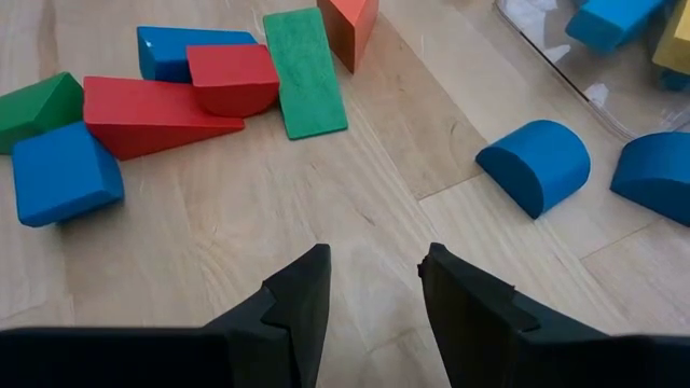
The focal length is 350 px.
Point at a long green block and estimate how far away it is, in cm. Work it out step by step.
Pixel: (313, 107)
Edge pixels: (279, 78), (333, 66)
Apparent size = sqrt((333 - 279)^2 + (78 - 66)^2) = 55 px
Real size ≈ 2.7 cm
Distance from the camera = focal length * real size / apparent size = 350 * 2.7 / 55 = 17.2 cm
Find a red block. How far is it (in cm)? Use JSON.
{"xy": [145, 118], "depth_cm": 15.1}
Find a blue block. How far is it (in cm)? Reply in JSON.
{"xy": [68, 178], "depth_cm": 13.5}
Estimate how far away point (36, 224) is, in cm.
12.9
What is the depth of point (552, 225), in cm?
15.1
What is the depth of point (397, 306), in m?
0.133
